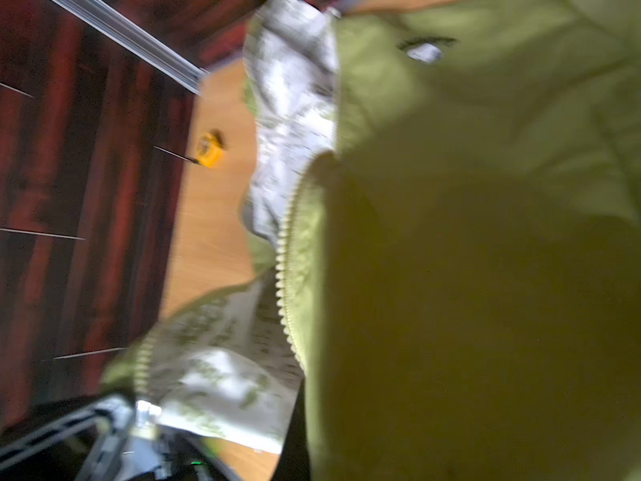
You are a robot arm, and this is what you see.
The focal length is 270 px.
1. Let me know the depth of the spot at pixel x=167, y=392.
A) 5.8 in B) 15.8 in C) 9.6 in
A) 5.8 in
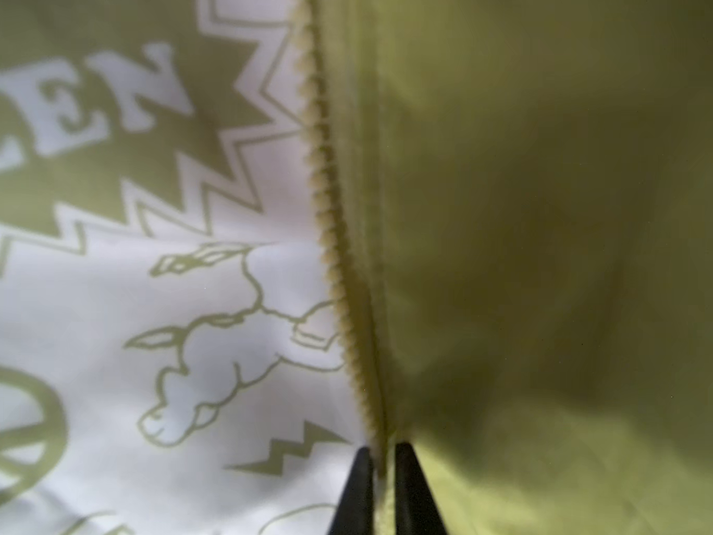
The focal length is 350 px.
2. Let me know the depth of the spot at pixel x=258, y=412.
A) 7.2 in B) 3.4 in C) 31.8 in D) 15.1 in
B) 3.4 in
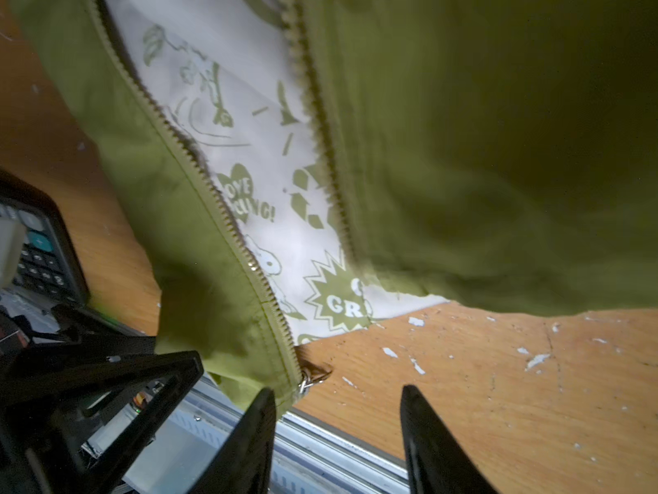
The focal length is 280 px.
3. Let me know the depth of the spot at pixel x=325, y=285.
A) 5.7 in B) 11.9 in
A) 5.7 in
